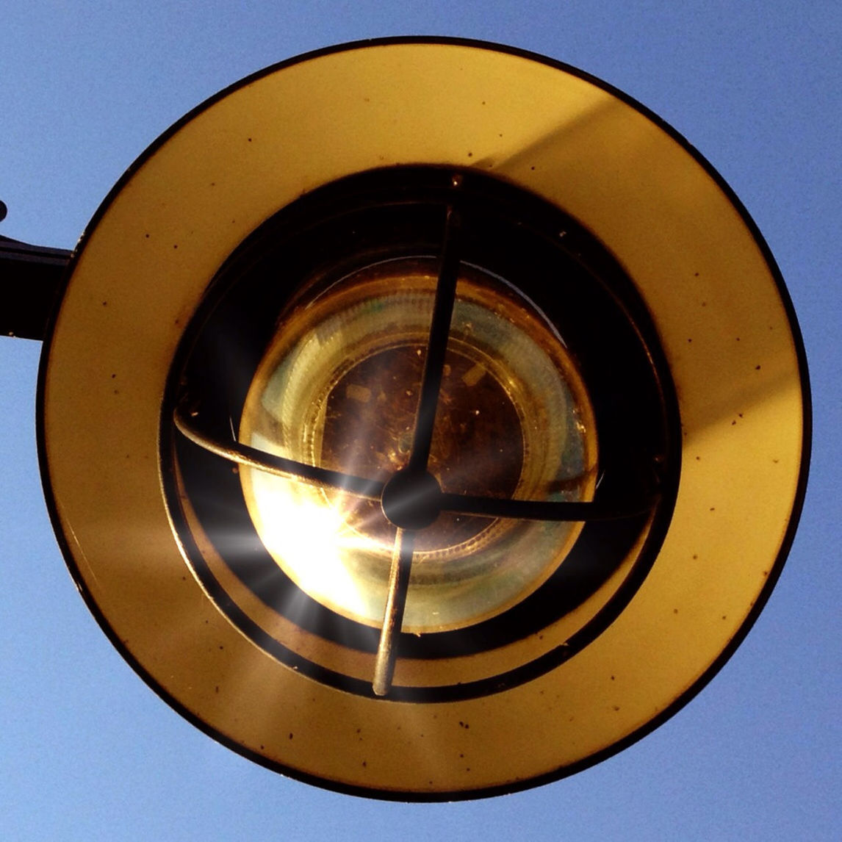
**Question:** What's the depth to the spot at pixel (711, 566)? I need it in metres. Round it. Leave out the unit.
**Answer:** 0.81

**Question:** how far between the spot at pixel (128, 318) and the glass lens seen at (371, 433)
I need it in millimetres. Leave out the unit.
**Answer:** 146

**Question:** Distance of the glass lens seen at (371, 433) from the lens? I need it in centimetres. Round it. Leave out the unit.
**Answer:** 81

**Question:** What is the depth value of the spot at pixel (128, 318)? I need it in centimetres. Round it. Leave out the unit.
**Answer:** 81

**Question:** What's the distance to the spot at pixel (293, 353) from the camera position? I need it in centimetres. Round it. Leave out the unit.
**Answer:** 84

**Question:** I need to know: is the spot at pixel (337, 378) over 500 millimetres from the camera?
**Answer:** yes

